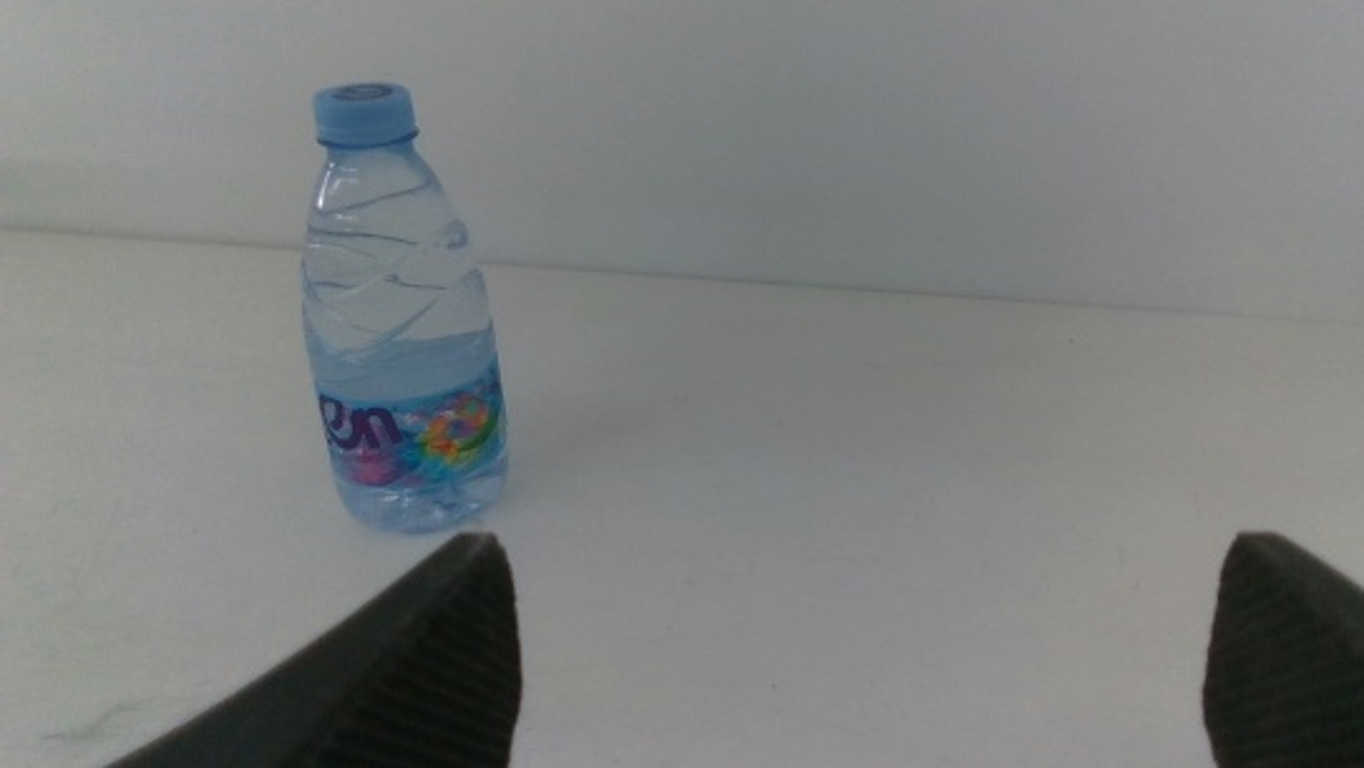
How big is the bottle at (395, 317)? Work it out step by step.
Real size ≈ 16.7 cm
Edge pixels: (354, 86), (434, 530)
Apparent size = sqrt((434 - 354)^2 + (530 - 86)^2) = 451 px
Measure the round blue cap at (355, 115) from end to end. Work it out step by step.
Real size ≈ 3.1 cm
Edge pixels: (315, 121), (410, 108)
Apparent size = sqrt((410 - 315)^2 + (121 - 108)^2) = 96 px
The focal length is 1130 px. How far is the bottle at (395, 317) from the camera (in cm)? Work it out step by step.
Depth = focal length * real size / apparent size = 1130 * 16.7 / 451 = 41.8 cm
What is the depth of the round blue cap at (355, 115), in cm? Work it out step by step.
Depth = focal length * real size / apparent size = 1130 * 3.1 / 96 = 36.5 cm
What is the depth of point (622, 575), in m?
0.421
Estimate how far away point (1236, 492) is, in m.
0.480
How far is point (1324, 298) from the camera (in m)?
0.626
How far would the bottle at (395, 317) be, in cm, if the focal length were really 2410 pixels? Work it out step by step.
Depth = focal length * real size / apparent size = 2410 * 16.7 / 451 = 89.2 cm
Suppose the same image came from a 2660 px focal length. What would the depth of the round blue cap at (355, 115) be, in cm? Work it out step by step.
Depth = focal length * real size / apparent size = 2660 * 3.1 / 96 = 85.9 cm
